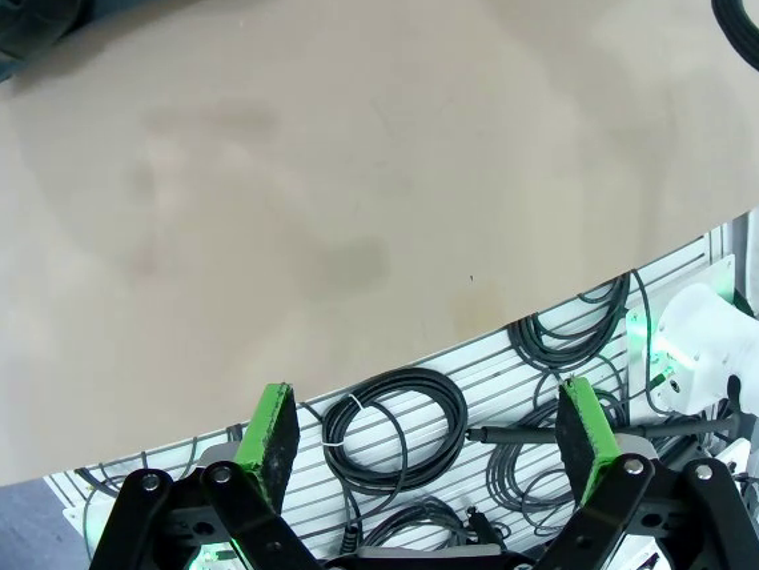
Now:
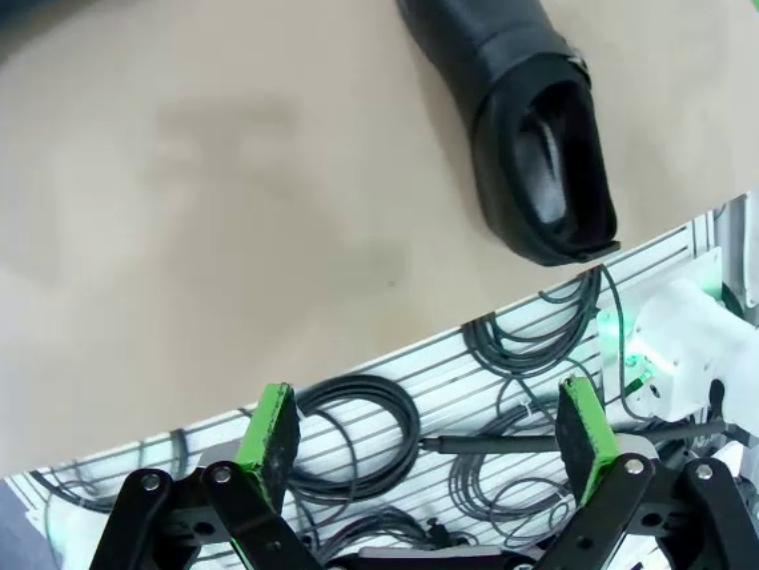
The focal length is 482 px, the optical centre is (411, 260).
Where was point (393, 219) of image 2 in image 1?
[478, 220]
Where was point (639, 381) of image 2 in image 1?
[662, 376]
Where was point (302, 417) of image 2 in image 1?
[356, 409]
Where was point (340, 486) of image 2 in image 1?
[387, 477]
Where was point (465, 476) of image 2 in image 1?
[502, 466]
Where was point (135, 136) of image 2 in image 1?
[248, 134]
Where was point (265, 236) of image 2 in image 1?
[367, 232]
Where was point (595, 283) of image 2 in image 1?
[625, 285]
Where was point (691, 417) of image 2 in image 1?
[703, 413]
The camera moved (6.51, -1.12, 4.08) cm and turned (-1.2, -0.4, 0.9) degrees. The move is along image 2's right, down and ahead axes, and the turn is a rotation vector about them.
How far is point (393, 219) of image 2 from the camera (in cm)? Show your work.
Same point in image 1: (478, 220)
Lens distortion: small
Without the rotation = (478, 220) rotated by (1.2, 0.4, -0.9) degrees = (481, 209)
Disparity in x = 481 - 393 = 88 px
Pixels from centre = 481 - 411 = 70 px
Depth = (focal length * move right - pixels from centre * move ahead) / disparity = (482 * 6.51 - 70 * 4.08) / 88 = (3137.82 - 285.6) / 88 = 2852.22 / 88 = 32.4 cm
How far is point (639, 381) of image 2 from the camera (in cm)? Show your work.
Same point in image 1: (662, 376)
Lens distortion: too large to triangulate
Depth ≈ 55.9 cm
